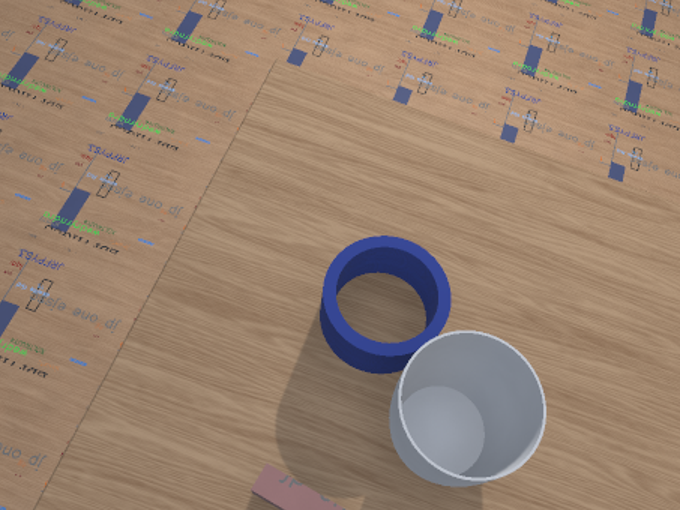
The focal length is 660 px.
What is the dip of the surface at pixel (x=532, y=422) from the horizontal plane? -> 89°
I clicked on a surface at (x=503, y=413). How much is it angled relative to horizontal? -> 81°
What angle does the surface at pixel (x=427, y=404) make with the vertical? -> 90°
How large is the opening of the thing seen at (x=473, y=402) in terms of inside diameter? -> 0.089 m
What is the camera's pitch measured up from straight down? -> 26°
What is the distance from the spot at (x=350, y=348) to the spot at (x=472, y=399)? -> 0.103 m
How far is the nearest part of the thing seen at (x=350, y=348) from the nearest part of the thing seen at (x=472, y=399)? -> 0.010 m
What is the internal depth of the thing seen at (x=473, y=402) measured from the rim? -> 0.094 m
